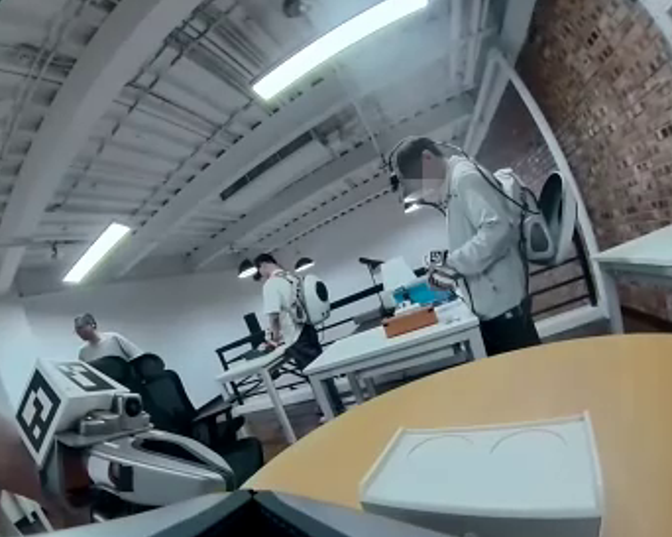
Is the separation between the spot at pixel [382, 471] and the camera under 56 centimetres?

Yes.

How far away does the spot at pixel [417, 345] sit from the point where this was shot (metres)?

Looks like 1.396 metres.

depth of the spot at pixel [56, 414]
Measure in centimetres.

Approximately 13.8 centimetres.

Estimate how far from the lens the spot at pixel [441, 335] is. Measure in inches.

That's 52.7 inches.

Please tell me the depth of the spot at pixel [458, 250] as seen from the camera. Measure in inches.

Its depth is about 54.3 inches.

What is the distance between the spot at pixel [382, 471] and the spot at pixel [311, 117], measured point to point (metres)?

It comes to 4.528 metres.

